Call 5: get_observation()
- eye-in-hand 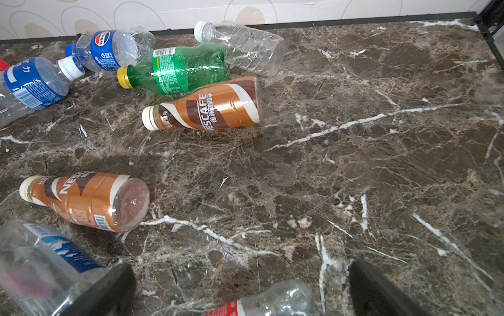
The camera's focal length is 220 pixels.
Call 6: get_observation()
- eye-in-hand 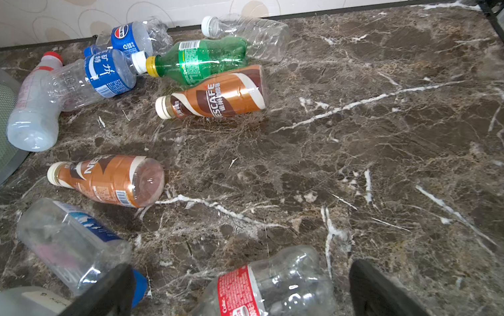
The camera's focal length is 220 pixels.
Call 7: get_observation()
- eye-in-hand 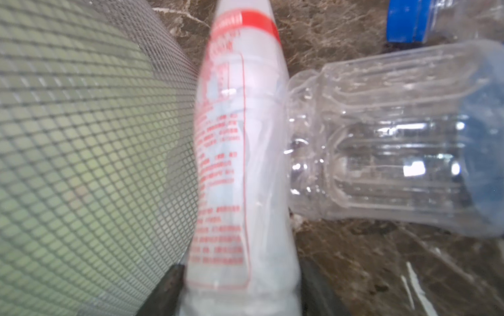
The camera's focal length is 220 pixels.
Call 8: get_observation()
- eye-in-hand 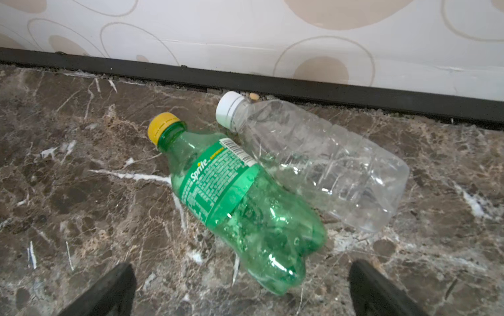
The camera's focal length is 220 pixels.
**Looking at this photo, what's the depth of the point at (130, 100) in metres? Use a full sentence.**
In this image, the depth of the point at (130, 100) is roughly 0.246 meters.

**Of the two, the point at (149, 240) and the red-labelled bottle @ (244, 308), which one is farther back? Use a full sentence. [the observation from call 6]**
Ranking the point at (149, 240) and the red-labelled bottle @ (244, 308) by depth, the farther comes out as the point at (149, 240).

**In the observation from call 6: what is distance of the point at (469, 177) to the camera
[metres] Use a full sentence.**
Along the camera's viewing axis, the point at (469, 177) is 0.275 meters out.

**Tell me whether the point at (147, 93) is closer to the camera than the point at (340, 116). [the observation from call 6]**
No

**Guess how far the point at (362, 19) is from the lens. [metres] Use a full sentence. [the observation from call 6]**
Seen from the camera, the point at (362, 19) lies at a depth of 0.386 meters.

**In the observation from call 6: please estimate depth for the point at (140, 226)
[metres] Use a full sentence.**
The photo places the point at (140, 226) at a depth of 0.289 meters.

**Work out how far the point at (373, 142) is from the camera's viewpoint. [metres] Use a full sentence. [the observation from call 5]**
From where the picture was taken, the point at (373, 142) is about 0.304 meters away.

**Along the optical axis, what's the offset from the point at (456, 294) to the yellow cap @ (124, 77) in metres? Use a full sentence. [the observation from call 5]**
With the point at (456, 294) set to zero depth, the yellow cap @ (124, 77) sits at 0.070 meters.

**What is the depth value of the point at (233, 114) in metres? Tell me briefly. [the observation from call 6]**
The depth at the point at (233, 114) is 0.305 meters.

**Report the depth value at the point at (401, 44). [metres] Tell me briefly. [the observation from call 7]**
The depth at the point at (401, 44) is 0.136 meters.

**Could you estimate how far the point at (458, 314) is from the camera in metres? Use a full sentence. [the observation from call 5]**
In camera coordinates, the point at (458, 314) has a depth of 0.235 meters.

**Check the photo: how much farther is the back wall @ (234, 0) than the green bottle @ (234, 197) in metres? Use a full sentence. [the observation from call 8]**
With the green bottle @ (234, 197) set to zero depth, the back wall @ (234, 0) sits at 0.031 meters.

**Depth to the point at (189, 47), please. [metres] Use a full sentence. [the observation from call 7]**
The point at (189, 47) lies at roughly 0.206 meters from the camera.

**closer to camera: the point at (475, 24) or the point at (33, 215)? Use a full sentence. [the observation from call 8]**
Comparing how far the point at (475, 24) and the point at (33, 215) are from the camera, the nearer is the point at (475, 24).

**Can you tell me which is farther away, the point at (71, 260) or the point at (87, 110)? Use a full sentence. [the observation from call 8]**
Checking the point at (71, 260) against the point at (87, 110), the farther from the camera turns out to be the point at (87, 110).

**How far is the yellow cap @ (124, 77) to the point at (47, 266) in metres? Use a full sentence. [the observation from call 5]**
The 3D distance between the yellow cap @ (124, 77) and the point at (47, 266) comes to 0.230 meters.

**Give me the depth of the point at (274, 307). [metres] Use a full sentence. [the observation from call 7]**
The distance between the lens and the point at (274, 307) is 0.072 meters.

